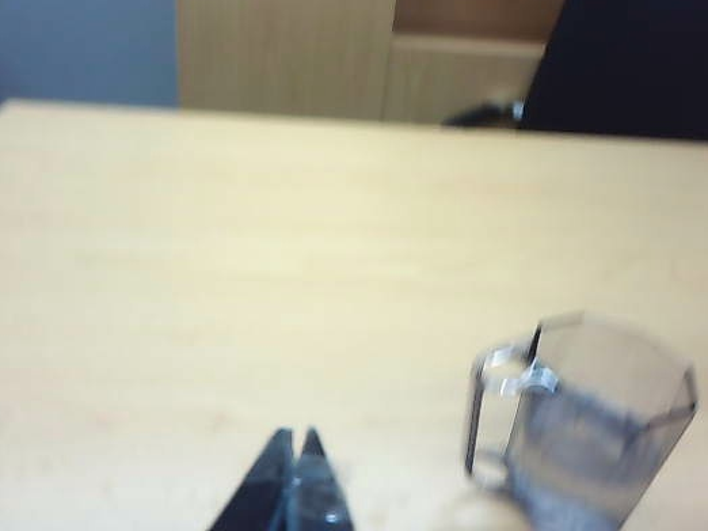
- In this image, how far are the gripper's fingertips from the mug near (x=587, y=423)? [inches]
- About 9.5 in
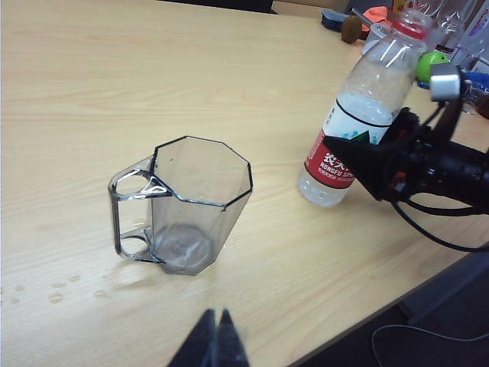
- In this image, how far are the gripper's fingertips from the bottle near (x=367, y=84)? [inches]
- About 12.3 in
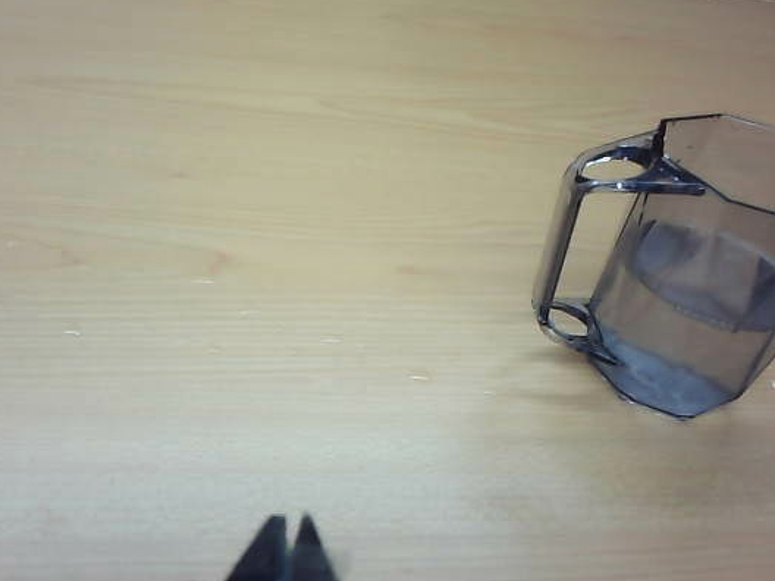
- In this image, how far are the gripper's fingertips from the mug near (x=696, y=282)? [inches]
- About 7.9 in
